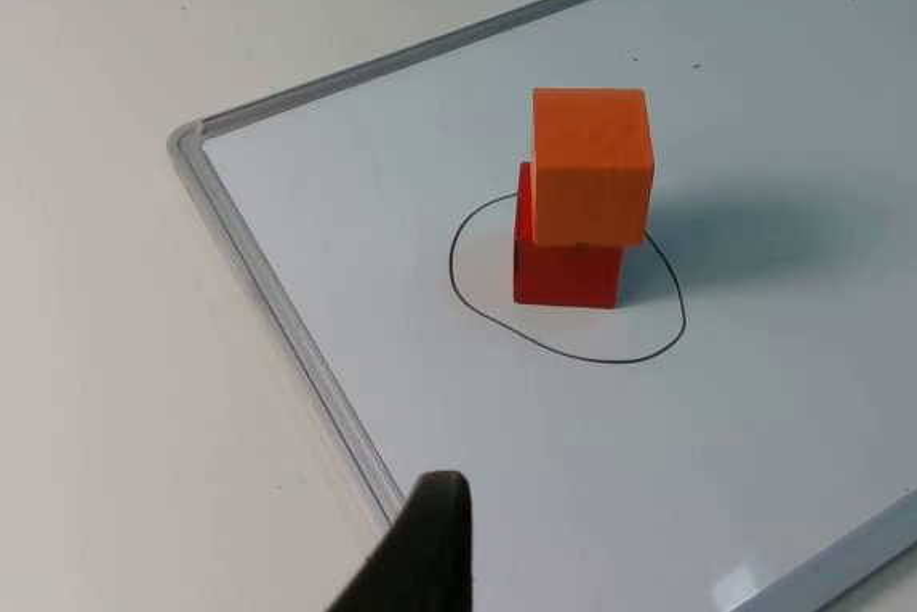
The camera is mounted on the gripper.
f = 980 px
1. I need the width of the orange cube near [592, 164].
about 49 mm
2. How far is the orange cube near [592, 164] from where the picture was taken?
about 400 mm
